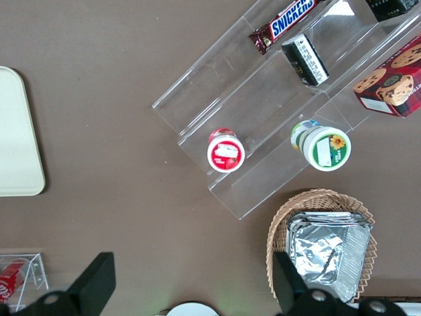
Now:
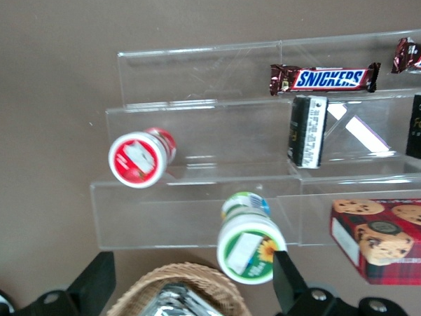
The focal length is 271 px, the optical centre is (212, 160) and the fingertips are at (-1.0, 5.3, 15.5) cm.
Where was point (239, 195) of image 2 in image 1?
[296, 128]
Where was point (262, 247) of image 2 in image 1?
[332, 142]
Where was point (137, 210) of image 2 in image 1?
[244, 182]
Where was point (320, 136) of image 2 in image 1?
[315, 57]
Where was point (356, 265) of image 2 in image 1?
[391, 112]
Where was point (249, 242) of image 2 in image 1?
[323, 145]
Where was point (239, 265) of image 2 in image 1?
[327, 160]
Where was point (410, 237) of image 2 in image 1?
[409, 75]
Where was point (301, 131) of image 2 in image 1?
[302, 64]
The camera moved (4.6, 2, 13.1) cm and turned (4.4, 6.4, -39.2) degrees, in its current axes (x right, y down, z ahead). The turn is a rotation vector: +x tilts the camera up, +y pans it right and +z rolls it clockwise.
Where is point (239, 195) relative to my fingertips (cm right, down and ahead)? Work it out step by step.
Same point in image 1: (296, 128)
Lens distortion: small
With the camera's turn undone = (296, 128) rotated by (-4.4, -6.4, 39.2) degrees = (261, 197)
Shift in x = 261 - 239 = 22 px
Pixels from centre = 261 - 212 = 49 px
Depth = (focal length * move right - pixels from centre * move ahead) / shift = (271 * 4.6 - 49 * 13.1) / 22 = (1246.6 - 641.9) / 22 = 604.7 / 22 = 27.5 cm
Right of the camera = (x - centre x) * depth / focal length = (239 - 212) * 27.5 / 271 = 2.7 cm
Down from the camera = (y - centre y) * depth / focal length = (195 - 160) * 27.5 / 271 = 3.6 cm
From the fingertips = (right, down, depth) - fingertips = (2.7, 3.6, 27.5) - (-1.0, 5.3, 15.5) = (3.7, -1.7, 12.0) cm
Between the fingers? no
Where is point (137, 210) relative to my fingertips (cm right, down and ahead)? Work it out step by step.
Same point in image 1: (244, 182)
Lens distortion: small
With the camera's turn undone = (244, 182) rotated by (-4.4, -6.4, 39.2) degrees = (188, 207)
Shift in x = 188 - 137 = 51 px
Pixels from centre = 188 - 212 = -24 px
Depth = (focal length * move right - pixels from centre * move ahead) / shift = (271 * 4.6 - (-24) * 13.1) / 51 = (1246.6 - (-314.4)) / 51 = 1561 / 51 = 30.6 cm
Right of the camera = (x - centre x) * depth / focal length = (137 - 212) * 30.6 / 271 = -8.5 cm
Down from the camera = (y - centre y) * depth / focal length = (210 - 160) * 30.6 / 271 = 5.6 cm
From the fingertips = (right, down, depth) - fingertips = (-8.5, 5.6, 30.6) - (-1.0, 5.3, 15.5) = (-7.5, 0.3, 15.1) cm
Between the fingers? no
